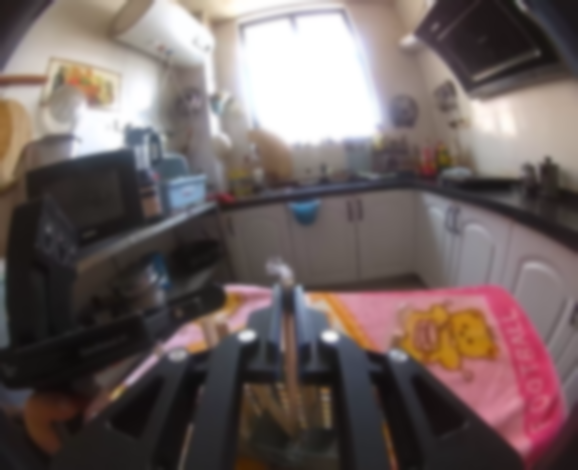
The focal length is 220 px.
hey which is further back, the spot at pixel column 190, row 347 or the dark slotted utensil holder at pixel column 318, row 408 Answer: The spot at pixel column 190, row 347.
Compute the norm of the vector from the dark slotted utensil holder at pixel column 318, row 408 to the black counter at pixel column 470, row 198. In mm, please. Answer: About 888 millimetres.
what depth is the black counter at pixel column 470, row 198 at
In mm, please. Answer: About 634 millimetres.
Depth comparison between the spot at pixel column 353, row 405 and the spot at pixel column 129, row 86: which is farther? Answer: The spot at pixel column 129, row 86.
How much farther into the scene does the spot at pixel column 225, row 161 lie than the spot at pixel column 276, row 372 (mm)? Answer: About 1681 millimetres.
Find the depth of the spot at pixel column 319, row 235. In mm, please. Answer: About 1361 millimetres.
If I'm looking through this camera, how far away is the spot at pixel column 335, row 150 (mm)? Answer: About 1713 millimetres.
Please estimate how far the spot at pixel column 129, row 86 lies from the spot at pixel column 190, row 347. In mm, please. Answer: About 1520 millimetres.
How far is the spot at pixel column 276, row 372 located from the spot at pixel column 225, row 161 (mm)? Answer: About 1888 millimetres.
